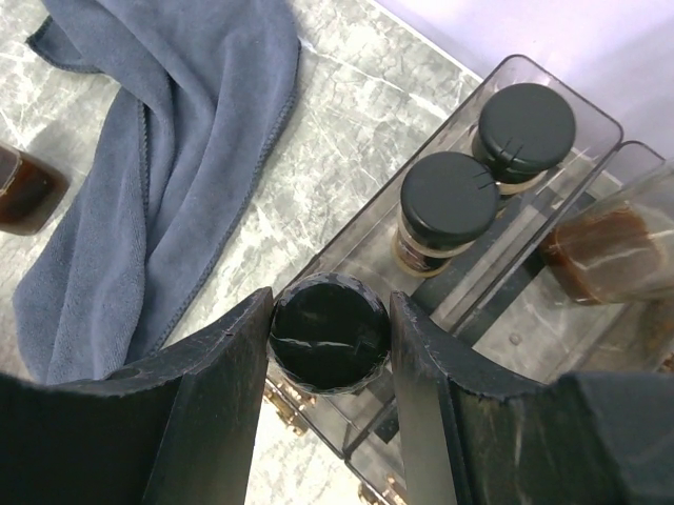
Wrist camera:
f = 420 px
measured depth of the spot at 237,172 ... 11 in.
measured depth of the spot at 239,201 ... 11 in.
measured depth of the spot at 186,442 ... 3 in.
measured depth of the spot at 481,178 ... 7 in.
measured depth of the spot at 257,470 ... 10 in.
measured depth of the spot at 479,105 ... 10 in.
